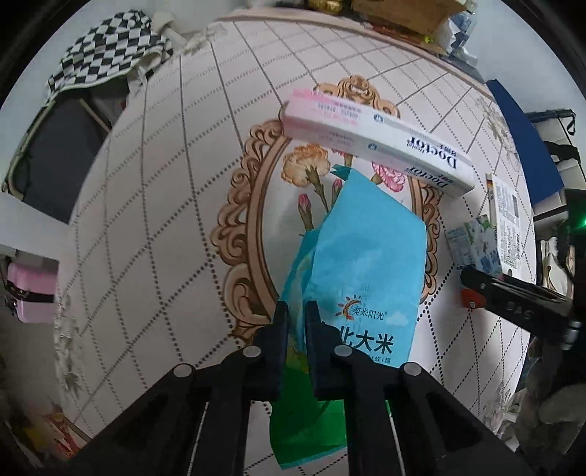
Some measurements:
**Question:** Note to self: check how much farther pixel (176, 204) is from the camera than pixel (387, 219). Use m.
**Answer:** 0.076

**Question:** how far away is pixel (169, 154) from the camera in this shot
Use m.
**Answer:** 0.245

**Question:** How far is it from pixel (183, 211) over to pixel (239, 220), in m?
**Answer:** 0.069

**Question:** Is pixel (239, 220) less than 0.53 metres out from the lens?
**Answer:** Yep

**Question:** Any idea how far pixel (176, 204) is from pixel (274, 149), in m?
**Answer:** 0.134

**Question:** Calculate the distance from pixel (169, 154) to pixel (263, 127). Use m.
**Answer:** 0.131

